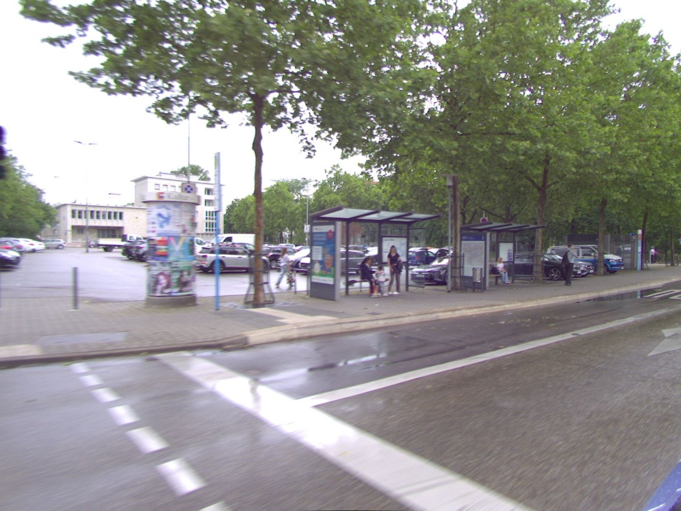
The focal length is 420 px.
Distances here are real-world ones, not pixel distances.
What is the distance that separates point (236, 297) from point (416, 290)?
663 cm

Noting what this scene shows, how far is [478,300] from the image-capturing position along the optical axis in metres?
12.2

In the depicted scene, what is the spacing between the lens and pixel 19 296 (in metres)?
12.1

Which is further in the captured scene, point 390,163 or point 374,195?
point 374,195

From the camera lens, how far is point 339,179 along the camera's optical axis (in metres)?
75.0

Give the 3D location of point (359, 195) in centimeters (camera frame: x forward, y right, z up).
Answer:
(7192, 328, 985)

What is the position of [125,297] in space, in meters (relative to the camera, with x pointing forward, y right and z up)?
(12.97, -6.46, -1.21)

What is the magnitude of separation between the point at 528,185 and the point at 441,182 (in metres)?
5.94

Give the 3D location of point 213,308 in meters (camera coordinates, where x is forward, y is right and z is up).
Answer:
(10.63, -3.15, -1.25)

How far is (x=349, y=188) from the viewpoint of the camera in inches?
2861

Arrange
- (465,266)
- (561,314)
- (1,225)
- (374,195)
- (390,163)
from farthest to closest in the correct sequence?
(374,195) → (1,225) → (465,266) → (390,163) → (561,314)

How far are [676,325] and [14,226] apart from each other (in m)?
62.2

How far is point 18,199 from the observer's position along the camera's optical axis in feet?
166

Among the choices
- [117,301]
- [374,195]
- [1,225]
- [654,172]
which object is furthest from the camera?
[374,195]

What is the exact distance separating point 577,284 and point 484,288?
17.1ft

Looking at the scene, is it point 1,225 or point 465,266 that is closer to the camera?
point 465,266

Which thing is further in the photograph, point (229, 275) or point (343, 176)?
point (343, 176)

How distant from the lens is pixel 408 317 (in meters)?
9.61

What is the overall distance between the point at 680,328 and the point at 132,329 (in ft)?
35.1

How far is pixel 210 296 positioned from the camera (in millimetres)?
14118

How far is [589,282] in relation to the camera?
754 inches

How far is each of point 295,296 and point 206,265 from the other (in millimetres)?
10553

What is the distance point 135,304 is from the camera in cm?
1139
